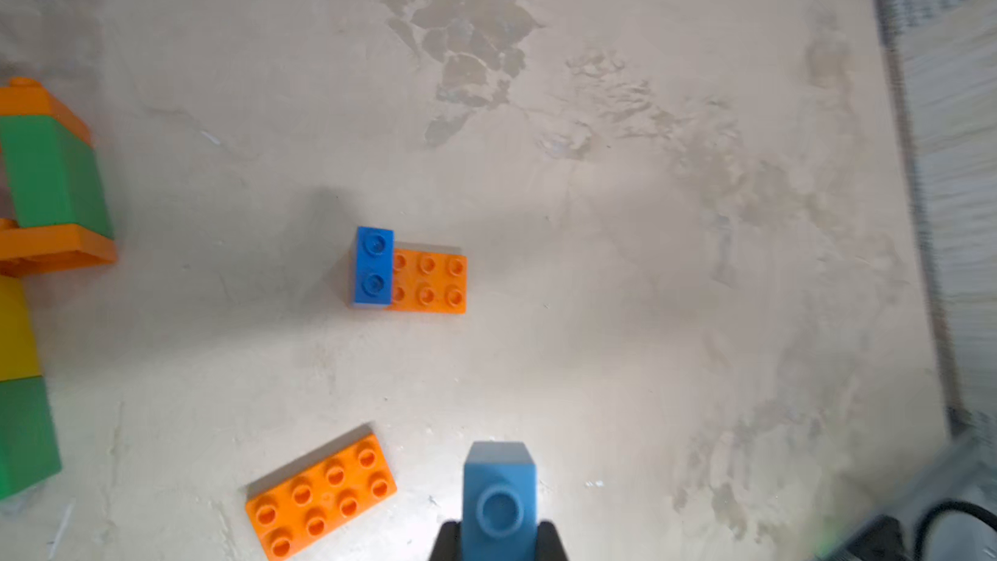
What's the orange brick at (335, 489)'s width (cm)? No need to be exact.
3
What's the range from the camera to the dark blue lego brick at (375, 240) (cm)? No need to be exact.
19
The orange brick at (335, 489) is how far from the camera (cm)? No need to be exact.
21
